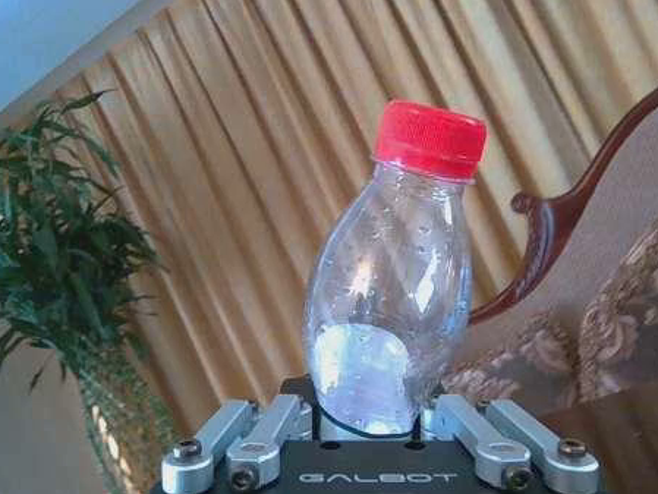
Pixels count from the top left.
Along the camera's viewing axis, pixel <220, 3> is two hundred forty-five centimetres out.
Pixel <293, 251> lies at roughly two hundred fifty centimetres from the camera.
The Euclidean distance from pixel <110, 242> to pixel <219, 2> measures one hundred fifteen centimetres.
